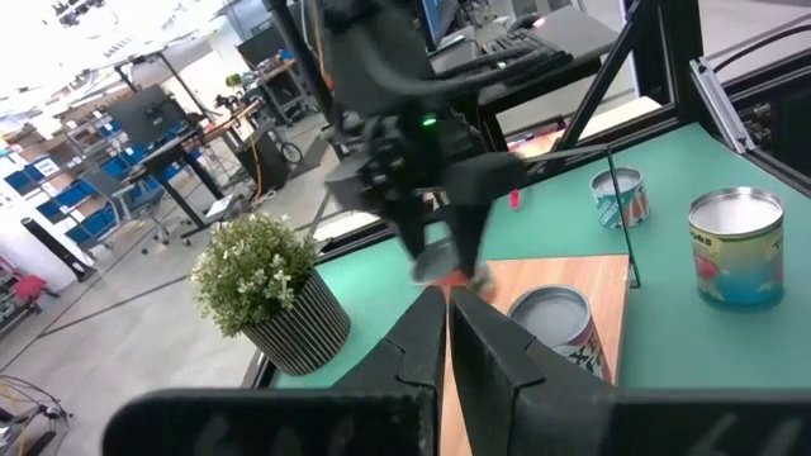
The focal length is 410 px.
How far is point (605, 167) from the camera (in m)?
0.65
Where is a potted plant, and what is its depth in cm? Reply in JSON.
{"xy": [266, 298], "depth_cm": 52.2}
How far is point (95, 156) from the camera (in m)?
4.71
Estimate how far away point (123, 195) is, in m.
4.86
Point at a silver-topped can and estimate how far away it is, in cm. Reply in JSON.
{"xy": [550, 310], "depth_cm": 32.8}
